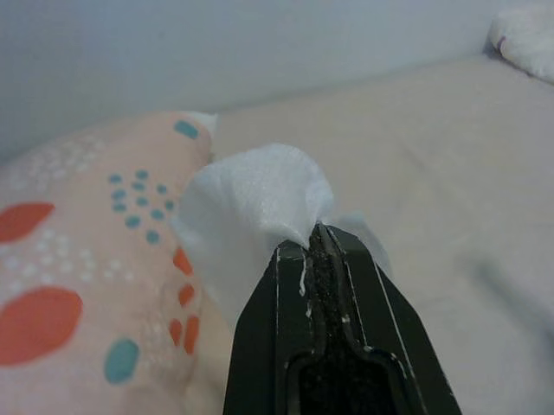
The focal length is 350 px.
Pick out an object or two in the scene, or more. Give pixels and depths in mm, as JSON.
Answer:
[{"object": "crumpled white tissue", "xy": [251, 207], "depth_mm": 108}]

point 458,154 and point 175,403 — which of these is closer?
point 175,403

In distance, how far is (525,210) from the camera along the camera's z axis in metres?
0.457

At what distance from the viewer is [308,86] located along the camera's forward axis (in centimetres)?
84.6

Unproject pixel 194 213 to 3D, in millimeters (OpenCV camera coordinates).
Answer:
(-35, 2, 145)

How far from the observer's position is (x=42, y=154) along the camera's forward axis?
0.432 metres

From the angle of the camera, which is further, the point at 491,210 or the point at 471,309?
the point at 491,210

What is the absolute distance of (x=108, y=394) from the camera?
0.239 metres

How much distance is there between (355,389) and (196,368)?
0.341m

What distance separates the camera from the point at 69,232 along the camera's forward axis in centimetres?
30.7

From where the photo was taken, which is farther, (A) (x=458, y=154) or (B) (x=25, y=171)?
(A) (x=458, y=154)

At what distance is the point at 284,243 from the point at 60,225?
293mm

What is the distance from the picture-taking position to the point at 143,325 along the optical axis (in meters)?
0.284

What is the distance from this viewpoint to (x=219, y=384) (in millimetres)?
347

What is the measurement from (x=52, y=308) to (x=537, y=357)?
0.414 meters

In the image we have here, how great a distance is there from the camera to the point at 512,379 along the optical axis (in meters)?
0.312

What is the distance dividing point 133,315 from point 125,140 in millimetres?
241

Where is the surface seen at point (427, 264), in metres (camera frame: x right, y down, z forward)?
(0.175, 0.065, 0.417)
